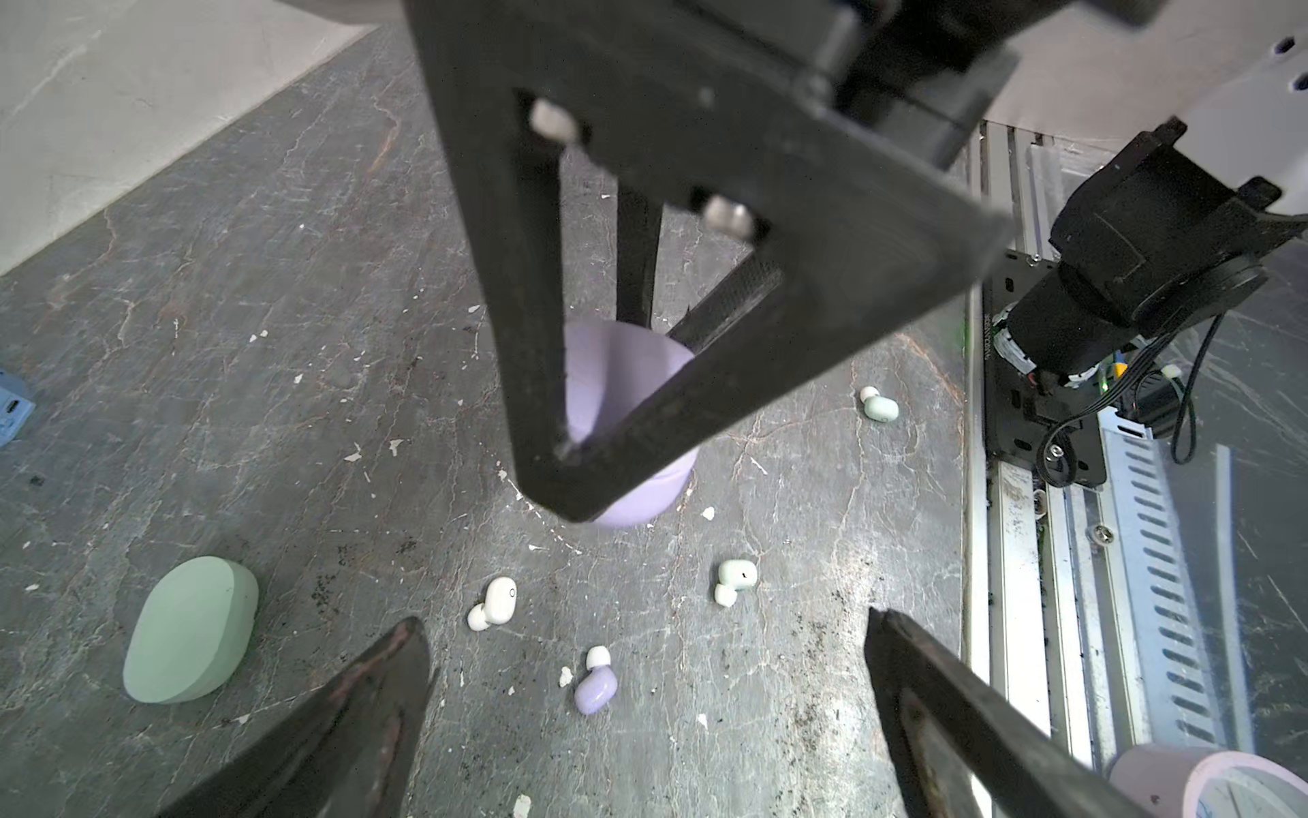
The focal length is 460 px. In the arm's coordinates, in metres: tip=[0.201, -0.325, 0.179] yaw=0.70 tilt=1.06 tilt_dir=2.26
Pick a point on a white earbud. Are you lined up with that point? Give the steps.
White earbud: pixel (496, 602)
Where the gripper would land if it went straight down: (646, 692)
Gap right in the image: about -0.078 m
Gap up in the image: about 0.037 m
Image right, in the arm's axes = (cos(yaw), sin(yaw)) = (cos(0.70), sin(0.70)) = (0.765, 0.644)
Image up, in the arm's axes = (-sin(yaw), cos(yaw)) = (-0.644, 0.765)
Move = gap right * image right + gap up * image up = -0.078 * (0.765, 0.644) + 0.037 * (-0.644, 0.765) = (-0.083, -0.022) m
New position = tip + move = (0.201, -0.325) + (-0.083, -0.022) = (0.118, -0.347) m
Length of the move = sqrt((-0.083)^2 + (-0.022)^2) = 0.086 m
Lined up (within 0.02 m)? 0.086 >= 0.02, so no
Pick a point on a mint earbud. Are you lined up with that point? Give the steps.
Mint earbud: pixel (736, 574)
Where the gripper would land if it went straight down: (646, 692)
Gap right in the image: about 0.050 m
Gap up in the image: about 0.050 m
Image right, in the arm's axes = (cos(yaw), sin(yaw)) = (cos(0.70), sin(0.70)) = (0.765, 0.644)
Image up, in the arm's axes = (-sin(yaw), cos(yaw)) = (-0.644, 0.765)
Move = gap right * image right + gap up * image up = 0.050 * (0.765, 0.644) + 0.050 * (-0.644, 0.765) = (0.006, 0.070) m
New position = tip + move = (0.201, -0.325) + (0.006, 0.070) = (0.207, -0.255) m
Length of the move = sqrt(0.006^2 + 0.070^2) = 0.070 m
Lined up (within 0.02 m)? 0.070 >= 0.02, so no
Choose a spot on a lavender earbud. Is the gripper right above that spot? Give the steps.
Lavender earbud: pixel (597, 687)
Where the gripper would land if it went straight down: (646, 692)
Gap right in the image: about -0.024 m
Gap up in the image: about 0.002 m
Image right, in the arm's axes = (cos(yaw), sin(yaw)) = (cos(0.70), sin(0.70)) = (0.765, 0.644)
Image up, in the arm's axes = (-sin(yaw), cos(yaw)) = (-0.644, 0.765)
Move = gap right * image right + gap up * image up = -0.024 * (0.765, 0.644) + 0.002 * (-0.644, 0.765) = (-0.020, -0.014) m
New position = tip + move = (0.201, -0.325) + (-0.020, -0.014) = (0.181, -0.339) m
Length of the move = sqrt((-0.020)^2 + (-0.014)^2) = 0.024 m
Lined up (within 0.02 m)? 0.024 >= 0.02, so no
